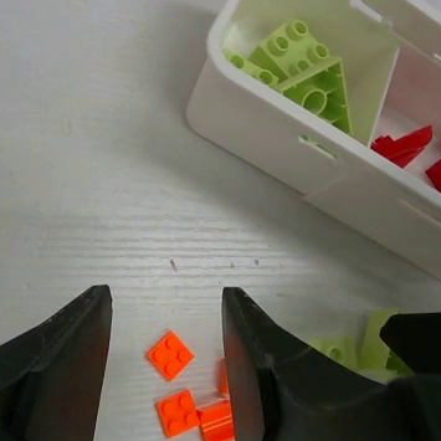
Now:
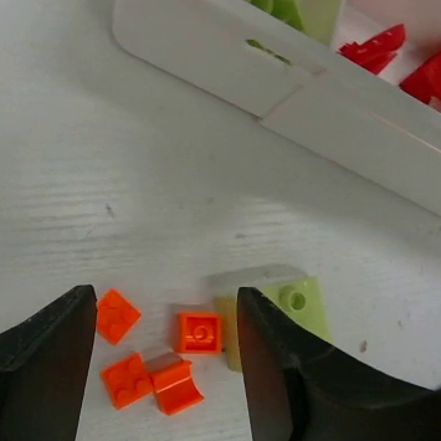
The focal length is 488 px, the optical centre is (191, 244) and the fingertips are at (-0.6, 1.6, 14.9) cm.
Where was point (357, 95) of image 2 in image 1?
[389, 185]
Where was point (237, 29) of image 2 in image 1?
[289, 125]
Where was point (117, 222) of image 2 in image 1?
[178, 276]
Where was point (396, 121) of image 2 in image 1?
[422, 208]
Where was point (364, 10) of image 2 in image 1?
[398, 108]
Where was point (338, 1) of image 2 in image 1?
[377, 104]
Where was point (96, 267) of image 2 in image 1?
[158, 312]
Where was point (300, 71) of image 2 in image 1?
[339, 161]
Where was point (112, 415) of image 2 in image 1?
out of view
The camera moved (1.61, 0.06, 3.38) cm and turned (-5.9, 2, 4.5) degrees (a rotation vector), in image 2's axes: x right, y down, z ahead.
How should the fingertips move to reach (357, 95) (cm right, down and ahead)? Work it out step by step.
Same point in image 1: (389, 185)
Lens distortion: small, but the parallax is too slight for a reliable depth
Depth by eye ~ 17.3 cm
Right of the camera = (x - centre x) * depth / focal length = (357 - 191) * 17.3 / 488 = 5.9 cm
Down from the camera = (y - centre y) * depth / focal length = (95 - 244) * 17.3 / 488 = -5.3 cm
Offset = (right, down, depth) - fingertips = (5.9, -5.3, 17.3) - (-0.6, 1.6, 14.9) = (6.5, -6.9, 2.4) cm
Between the fingers? no
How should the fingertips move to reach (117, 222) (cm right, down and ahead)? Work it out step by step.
Same point in image 1: (178, 276)
Lens distortion: small
With the camera's turn undone = (178, 276) rotated by (5.9, -2, -4.5) degrees = (162, 227)
Disparity in x = 162 - 117 = 45 px
Pixels from centre = 162 - 191 = -29 px
Depth = (focal length * move right - pixels from centre * move ahead) / disparity = (488 * 1.61 - (-29) * 3.38) / 45 = (785.68 - (-98.02)) / 45 = 883.7 / 45 = 19.6 cm
Right of the camera = (x - centre x) * depth / focal length = (117 - 191) * 19.6 / 488 = -3.0 cm
Down from the camera = (y - centre y) * depth / focal length = (222 - 244) * 19.6 / 488 = -0.9 cm
Offset = (right, down, depth) - fingertips = (-3.0, -0.9, 19.6) - (-0.6, 1.6, 14.9) = (-2.4, -2.5, 4.7) cm
Between the fingers? no
